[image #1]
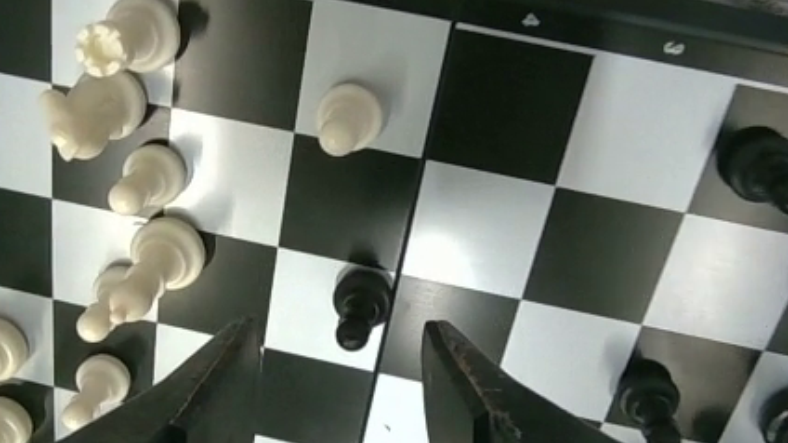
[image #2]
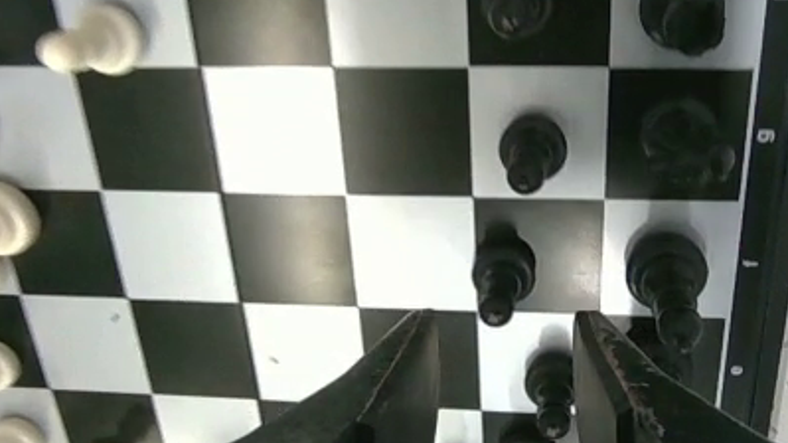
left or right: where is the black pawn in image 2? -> right
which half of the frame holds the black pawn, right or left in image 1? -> right
